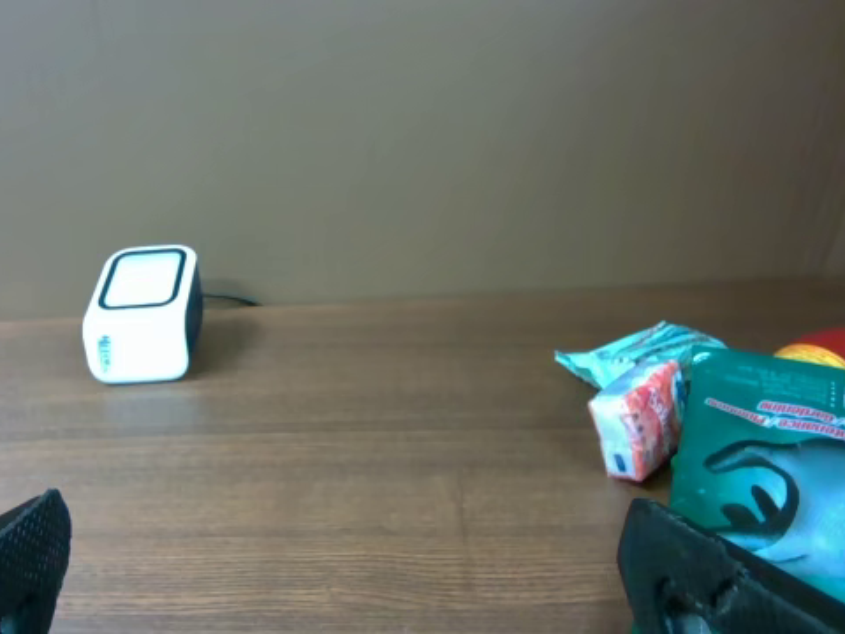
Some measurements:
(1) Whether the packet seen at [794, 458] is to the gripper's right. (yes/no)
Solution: Yes
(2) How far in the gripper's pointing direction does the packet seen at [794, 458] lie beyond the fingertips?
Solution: 0.178 m
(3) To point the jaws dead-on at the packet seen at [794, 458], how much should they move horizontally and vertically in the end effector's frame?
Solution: 0.244 m right and 0.127 m down
